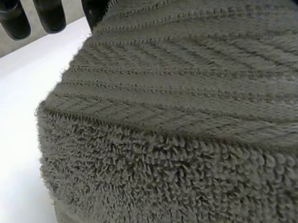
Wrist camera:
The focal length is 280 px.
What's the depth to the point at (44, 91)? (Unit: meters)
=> It's 0.490 m away.
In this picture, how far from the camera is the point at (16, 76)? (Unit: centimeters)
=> Maybe 56.9 cm.
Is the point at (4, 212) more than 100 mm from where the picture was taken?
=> Yes.
